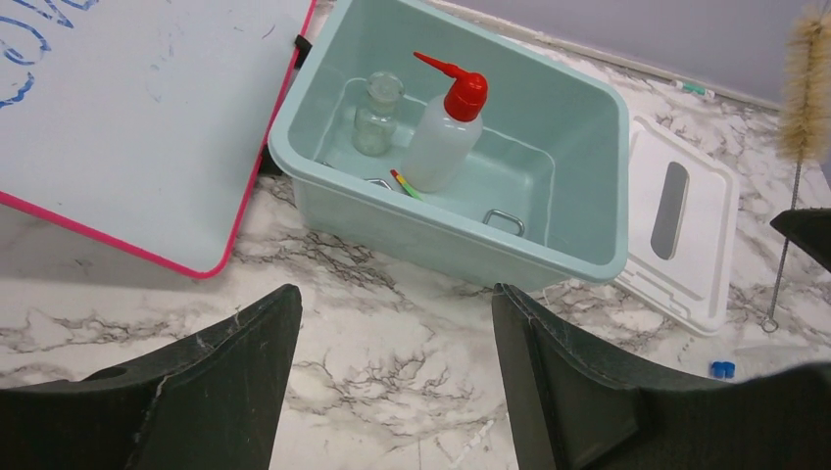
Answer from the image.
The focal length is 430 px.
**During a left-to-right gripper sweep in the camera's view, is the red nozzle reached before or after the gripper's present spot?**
after

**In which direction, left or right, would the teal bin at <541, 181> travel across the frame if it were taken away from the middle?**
right

